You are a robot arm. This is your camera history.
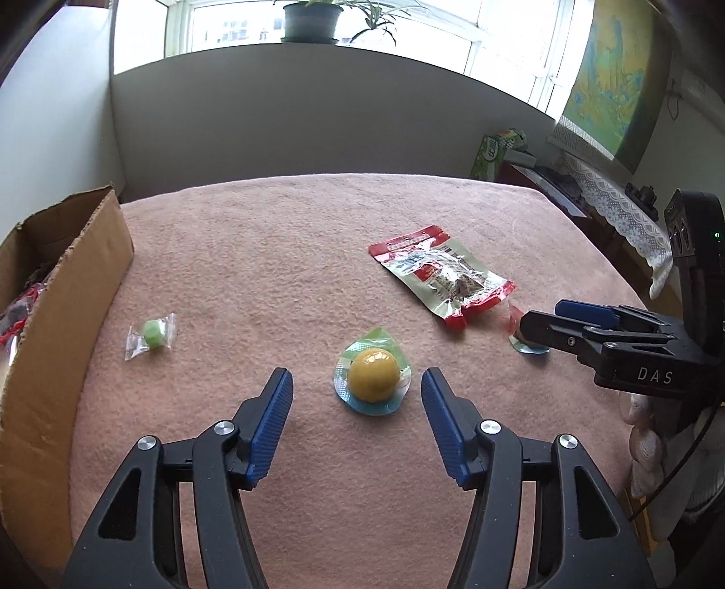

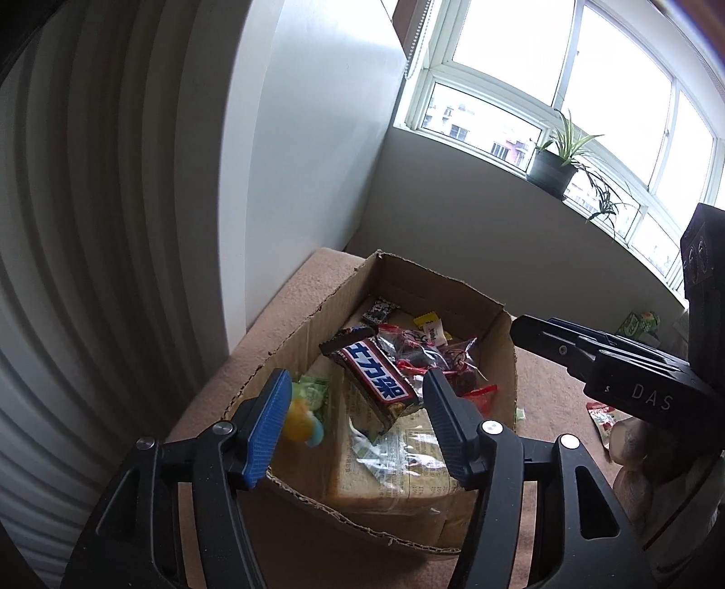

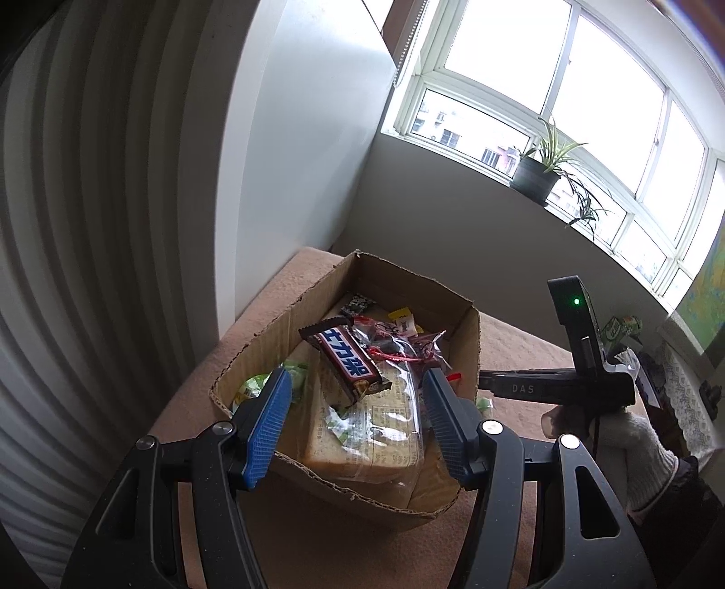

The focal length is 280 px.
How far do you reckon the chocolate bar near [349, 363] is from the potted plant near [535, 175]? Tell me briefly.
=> I get 802 millimetres.
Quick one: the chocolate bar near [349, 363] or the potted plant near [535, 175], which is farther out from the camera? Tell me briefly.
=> Probably the potted plant.
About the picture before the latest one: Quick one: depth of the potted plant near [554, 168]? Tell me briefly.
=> I'd estimate 574 millimetres.
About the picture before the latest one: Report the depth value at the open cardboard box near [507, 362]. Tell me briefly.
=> 226 millimetres, roughly.
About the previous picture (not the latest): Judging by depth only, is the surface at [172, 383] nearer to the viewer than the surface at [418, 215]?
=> Yes.
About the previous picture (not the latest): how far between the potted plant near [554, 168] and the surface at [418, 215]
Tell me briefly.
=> 446 millimetres or so.
